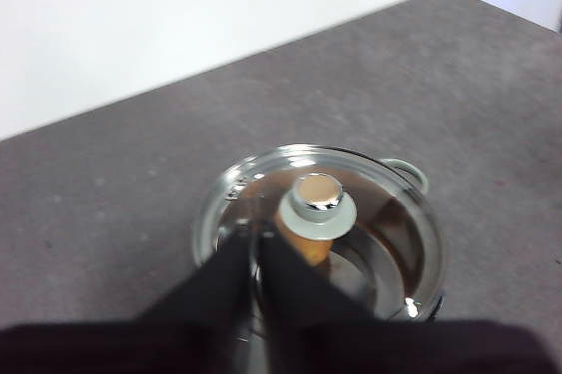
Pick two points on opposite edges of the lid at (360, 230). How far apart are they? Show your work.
Physical span ≈ 23.4 cm
Edges: (213, 187), (443, 254)
Apparent span = √((443 − 213)² + (254 − 187)²) = 240 px
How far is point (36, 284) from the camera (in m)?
0.57
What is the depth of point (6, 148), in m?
0.77
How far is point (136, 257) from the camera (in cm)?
59.0
